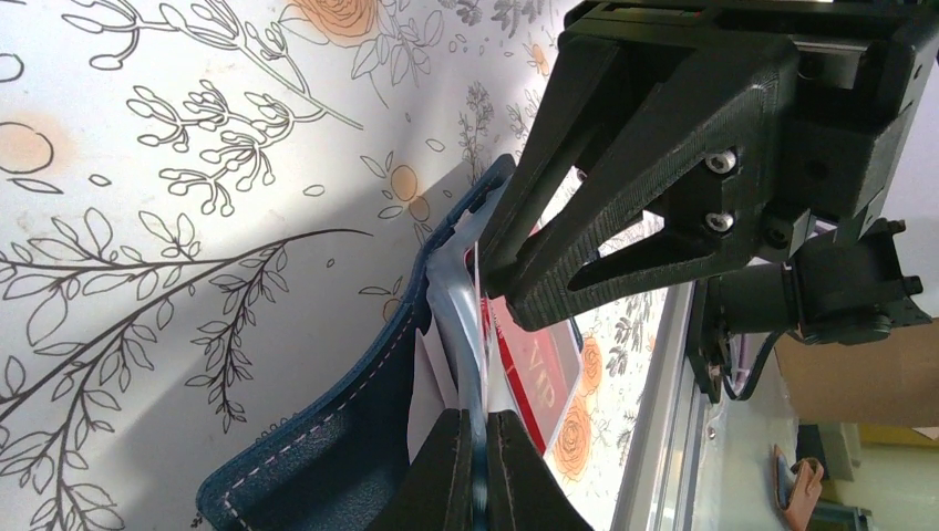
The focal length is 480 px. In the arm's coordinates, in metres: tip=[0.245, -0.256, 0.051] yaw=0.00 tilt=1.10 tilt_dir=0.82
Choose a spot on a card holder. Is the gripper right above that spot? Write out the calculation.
Card holder: at (332, 454)
Where the gripper would land: (357, 430)
Error right in the picture ≈ -0.007 m
Error up in the picture ≈ -0.004 m
Picture right, in the arm's axes = (cos(yaw), sin(yaw)) = (cos(0.00), sin(0.00)) = (1.000, 0.000)
Picture up, in the arm's axes = (-sin(yaw), cos(yaw)) = (0.000, 1.000)
Move = error right × picture right + error up × picture up = -0.007 × (1.000, 0.000) + (-0.004) × (0.000, 1.000) = (-0.007, -0.004) m
Goal = tip + move = (0.245, -0.256) + (-0.007, -0.004) = (0.238, -0.260) m
Distance to move = √((-0.007)² + (-0.004)²) = 0.008 m
Lined up (within 0.02 m)? 0.008 < 0.02, so yes
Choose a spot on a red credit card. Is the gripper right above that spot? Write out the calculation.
Red credit card: at (545, 365)
Where the gripper would land: (357, 430)
Error right in the picture ≈ 0.080 m
Error up in the picture ≈ 0.019 m
Picture right, in the arm's axes = (cos(yaw), sin(yaw)) = (cos(0.00), sin(0.00)) = (1.000, 0.000)
Picture up, in the arm's axes = (-sin(yaw), cos(yaw)) = (0.000, 1.000)
Move = error right × picture right + error up × picture up = 0.080 × (1.000, 0.000) + 0.019 × (0.000, 1.000) = (0.080, 0.019) m
Goal = tip + move = (0.245, -0.256) + (0.080, 0.019) = (0.325, -0.237) m
Distance to move = √(0.080² + 0.019²) = 0.082 m
Lined up (within 0.02 m)? 0.082 ≥ 0.02, so no
